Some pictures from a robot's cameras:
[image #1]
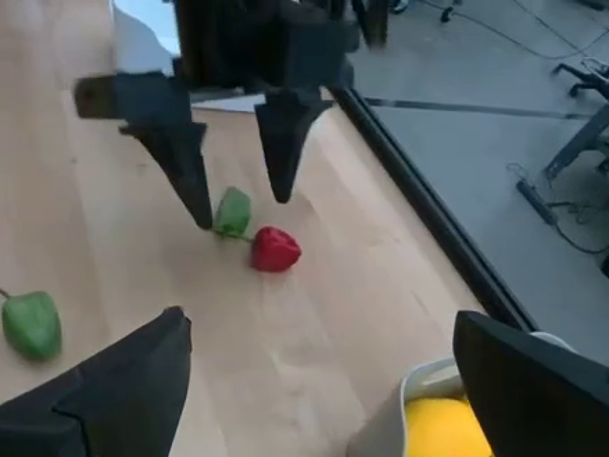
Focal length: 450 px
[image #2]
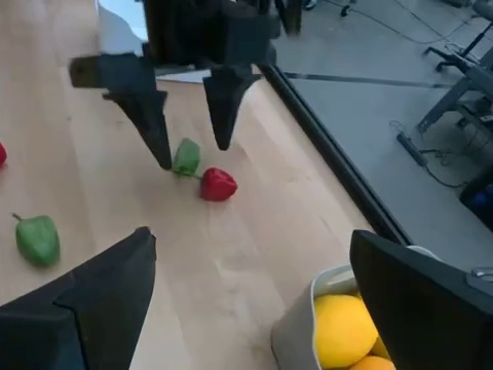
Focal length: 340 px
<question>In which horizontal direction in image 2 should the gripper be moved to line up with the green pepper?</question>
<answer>left</answer>
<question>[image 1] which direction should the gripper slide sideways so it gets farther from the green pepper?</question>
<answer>right</answer>
